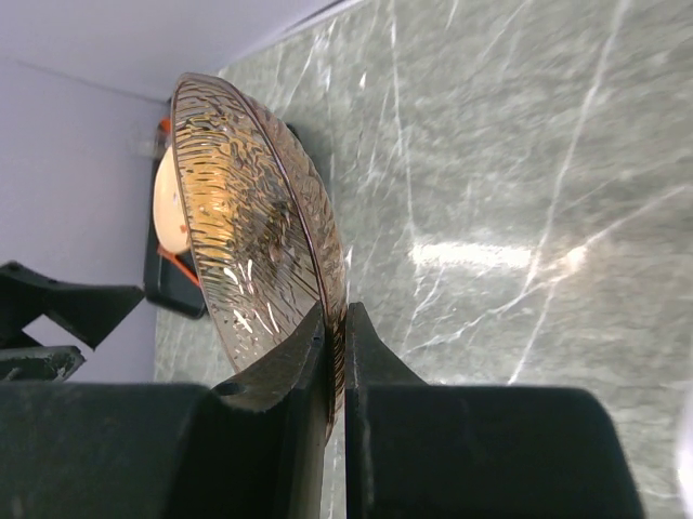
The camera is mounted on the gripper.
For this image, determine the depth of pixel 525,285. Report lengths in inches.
13.4 inches.

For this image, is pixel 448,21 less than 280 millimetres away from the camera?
No.

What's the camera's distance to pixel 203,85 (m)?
0.162 metres.

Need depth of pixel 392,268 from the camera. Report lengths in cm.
43.3 centimetres.

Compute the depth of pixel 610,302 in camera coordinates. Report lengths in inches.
11.8 inches.

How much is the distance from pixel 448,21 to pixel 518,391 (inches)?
17.4 inches.

